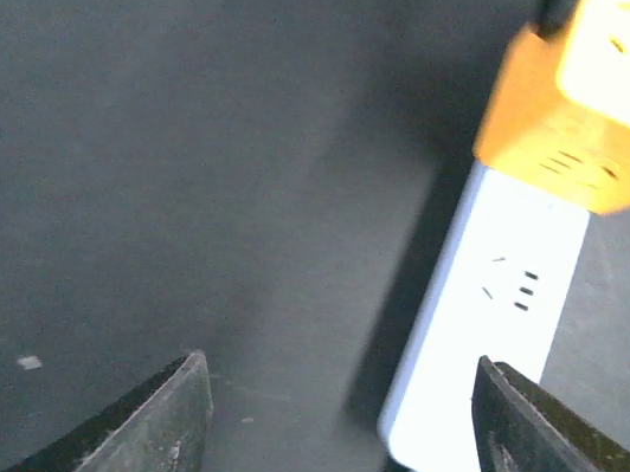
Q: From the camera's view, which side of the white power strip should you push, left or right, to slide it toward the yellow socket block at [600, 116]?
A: Left
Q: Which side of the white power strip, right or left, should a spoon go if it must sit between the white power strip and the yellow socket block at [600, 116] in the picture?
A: Right
